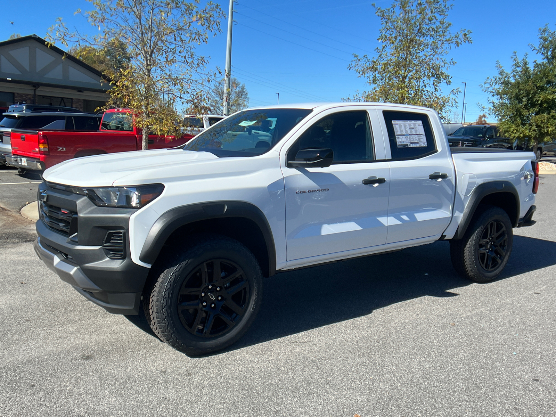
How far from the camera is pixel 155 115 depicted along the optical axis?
28.5 feet

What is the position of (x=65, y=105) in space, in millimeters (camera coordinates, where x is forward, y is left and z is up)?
(30609, 14008, 6780)

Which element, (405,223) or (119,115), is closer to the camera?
(405,223)

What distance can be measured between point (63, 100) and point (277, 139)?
100 feet

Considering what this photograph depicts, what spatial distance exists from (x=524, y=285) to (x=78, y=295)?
15.5 feet

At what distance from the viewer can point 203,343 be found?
3350mm

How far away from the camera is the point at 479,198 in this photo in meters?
4.89

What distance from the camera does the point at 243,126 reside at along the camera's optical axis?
4.42 m

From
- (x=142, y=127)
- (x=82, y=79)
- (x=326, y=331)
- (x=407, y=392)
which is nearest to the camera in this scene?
(x=407, y=392)

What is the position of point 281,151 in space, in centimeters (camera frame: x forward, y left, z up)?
(369, -3, 46)

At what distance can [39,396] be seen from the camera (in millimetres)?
2809

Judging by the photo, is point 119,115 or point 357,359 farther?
point 119,115

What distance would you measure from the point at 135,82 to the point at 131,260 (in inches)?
244

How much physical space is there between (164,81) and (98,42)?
1319mm

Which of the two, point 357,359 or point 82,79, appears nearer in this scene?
point 357,359

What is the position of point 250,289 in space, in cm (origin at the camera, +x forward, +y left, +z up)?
(354, 21, -62)

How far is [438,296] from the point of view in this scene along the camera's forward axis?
15.7 feet

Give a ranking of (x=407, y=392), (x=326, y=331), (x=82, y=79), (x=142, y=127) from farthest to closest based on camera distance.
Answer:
(x=82, y=79) > (x=142, y=127) > (x=326, y=331) > (x=407, y=392)

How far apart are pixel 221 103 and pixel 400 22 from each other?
553cm

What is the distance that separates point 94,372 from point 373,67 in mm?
10946

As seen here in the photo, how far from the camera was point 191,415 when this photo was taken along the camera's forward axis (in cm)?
270

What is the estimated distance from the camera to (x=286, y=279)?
520 cm

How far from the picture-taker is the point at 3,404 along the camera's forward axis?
8.90 ft
